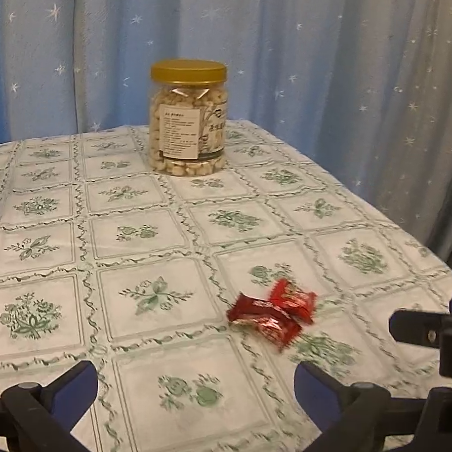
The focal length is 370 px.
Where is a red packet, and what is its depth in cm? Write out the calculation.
Position in the image: (300, 304)
Endpoints: (272, 289), (314, 310)
Span in pixels = sqrt((314 - 272)^2 + (310 - 289)^2) = 47 px
Real span ≈ 3.7 cm
Depth = focal length * real span / span in pixels = 370 * 3.7 / 47 = 29.1 cm
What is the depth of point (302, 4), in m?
0.614
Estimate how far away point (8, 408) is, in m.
0.080
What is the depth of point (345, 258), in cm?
33.2
